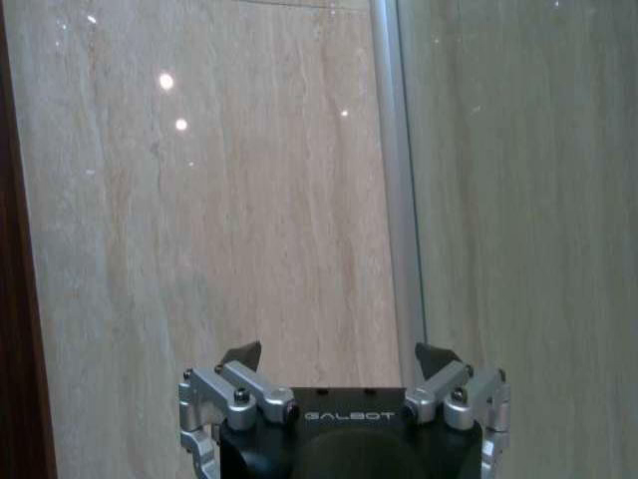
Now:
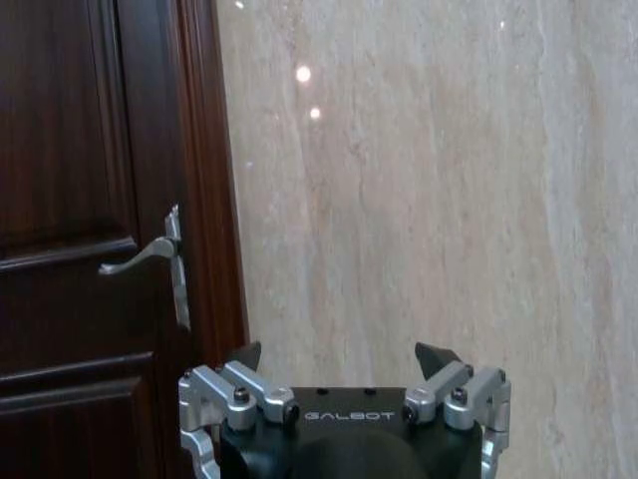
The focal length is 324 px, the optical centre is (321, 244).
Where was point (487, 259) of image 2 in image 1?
[267, 242]
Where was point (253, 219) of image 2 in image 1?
[46, 203]
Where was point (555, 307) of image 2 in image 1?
[317, 277]
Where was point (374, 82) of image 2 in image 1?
[172, 93]
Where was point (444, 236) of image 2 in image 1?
[232, 223]
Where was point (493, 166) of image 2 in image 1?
[271, 170]
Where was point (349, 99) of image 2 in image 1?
[148, 104]
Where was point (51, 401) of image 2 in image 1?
out of view
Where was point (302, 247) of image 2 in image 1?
[101, 231]
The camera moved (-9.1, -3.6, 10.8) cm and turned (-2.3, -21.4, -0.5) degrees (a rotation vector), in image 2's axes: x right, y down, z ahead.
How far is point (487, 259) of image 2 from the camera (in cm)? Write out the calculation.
In image 1: (267, 242)
Lens distortion: small
With the camera's turn undone = (267, 242) rotated by (2.3, 21.4, 0.5) degrees = (390, 229)
Disparity in x = 390 - 487 = -97 px
Pixels from centre = 390 - 321 = 69 px
Depth = (focal length * move right - pixels from centre * move ahead) / disparity = (324 * (-9.1) - 69 * 10.8) / (-97) = (-2948.4 - 745.2) / (-97) = -3693.6 / (-97) = 38.1 cm
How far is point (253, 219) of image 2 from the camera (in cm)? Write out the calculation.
In image 1: (46, 203)
Lens distortion: small, but non-square pixels can throw off triangulation
Depth by eye: about 38.6 cm
